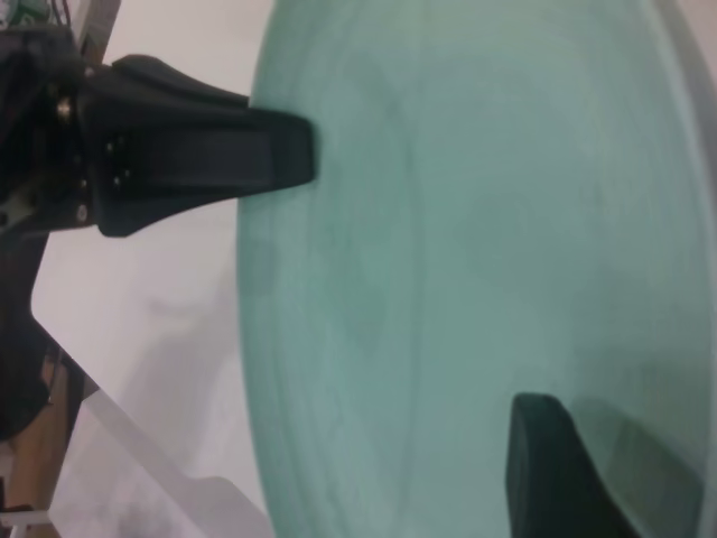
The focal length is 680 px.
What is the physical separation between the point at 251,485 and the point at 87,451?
1022 mm

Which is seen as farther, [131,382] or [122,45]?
[122,45]

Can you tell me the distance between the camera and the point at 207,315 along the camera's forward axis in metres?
0.531

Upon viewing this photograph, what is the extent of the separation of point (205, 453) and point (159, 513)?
72.9 centimetres

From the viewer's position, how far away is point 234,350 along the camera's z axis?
499 mm

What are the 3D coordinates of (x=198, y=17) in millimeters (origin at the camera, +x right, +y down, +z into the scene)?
(-140, -234, 625)

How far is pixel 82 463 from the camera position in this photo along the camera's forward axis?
4.450ft

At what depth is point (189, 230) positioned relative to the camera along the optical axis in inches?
22.51

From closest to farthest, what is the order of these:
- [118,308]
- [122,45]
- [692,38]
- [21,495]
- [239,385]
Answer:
[692,38]
[239,385]
[118,308]
[122,45]
[21,495]

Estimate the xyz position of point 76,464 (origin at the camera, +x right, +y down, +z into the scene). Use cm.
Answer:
(-55.1, 38.0, 137.4)

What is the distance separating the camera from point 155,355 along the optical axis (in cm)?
57.2

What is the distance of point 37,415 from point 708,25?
203.0 cm

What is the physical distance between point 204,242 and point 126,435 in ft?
2.798

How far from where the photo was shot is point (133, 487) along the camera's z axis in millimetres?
1214

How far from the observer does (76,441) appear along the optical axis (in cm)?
139.1

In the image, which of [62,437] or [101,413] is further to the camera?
[62,437]

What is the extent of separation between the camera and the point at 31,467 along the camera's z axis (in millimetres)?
2080
